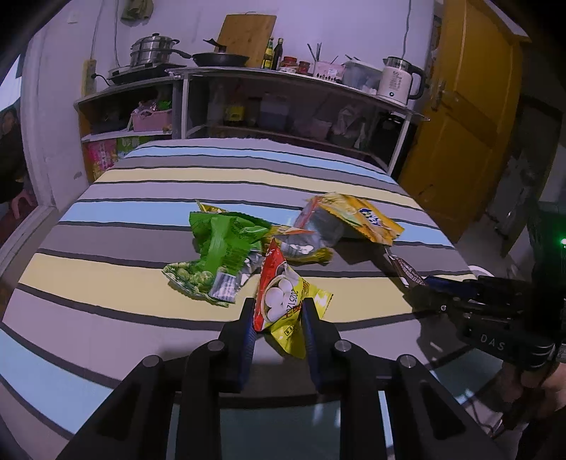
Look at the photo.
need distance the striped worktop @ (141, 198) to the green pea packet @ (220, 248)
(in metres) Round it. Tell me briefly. Best guess: 0.17 meters.
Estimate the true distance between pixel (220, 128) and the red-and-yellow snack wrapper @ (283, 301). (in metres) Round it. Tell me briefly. It's about 1.26 meters.
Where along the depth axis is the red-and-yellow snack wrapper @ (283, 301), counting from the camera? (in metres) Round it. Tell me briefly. Approximately 0.11 meters.
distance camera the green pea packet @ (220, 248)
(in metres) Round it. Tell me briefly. I'd estimate 0.14 meters.
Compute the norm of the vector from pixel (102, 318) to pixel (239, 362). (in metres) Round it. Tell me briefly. 0.12 meters or so.
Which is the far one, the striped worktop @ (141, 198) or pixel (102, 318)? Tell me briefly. That's the striped worktop @ (141, 198).
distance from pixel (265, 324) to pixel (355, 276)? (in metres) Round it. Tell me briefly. Roughly 0.11 meters in a straight line.
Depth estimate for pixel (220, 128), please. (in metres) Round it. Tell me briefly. 1.09 meters from the camera.
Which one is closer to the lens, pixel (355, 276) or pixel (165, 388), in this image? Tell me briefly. The closer one is pixel (165, 388).
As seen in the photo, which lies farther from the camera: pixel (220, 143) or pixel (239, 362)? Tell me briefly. I think pixel (220, 143).
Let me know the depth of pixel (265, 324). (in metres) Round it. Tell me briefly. Around 0.11 meters.
